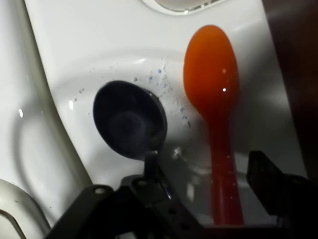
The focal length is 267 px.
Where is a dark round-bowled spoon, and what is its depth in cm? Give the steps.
Pixel: (129, 120)
Edge pixels: (124, 156), (163, 109)
Size in the image = sqrt((163 - 124)^2 + (156 - 109)^2) = 61 px
Physical size: about 3.6 cm
Depth = focal length * physical size / size in the image = 267 * 3.6 / 61 = 15.8 cm
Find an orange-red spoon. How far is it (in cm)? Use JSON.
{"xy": [211, 69], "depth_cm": 14.9}
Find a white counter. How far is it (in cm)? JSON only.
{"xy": [85, 33], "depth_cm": 16.8}
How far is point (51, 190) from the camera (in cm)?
17.0
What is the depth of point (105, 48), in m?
0.165
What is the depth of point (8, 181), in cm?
16.8
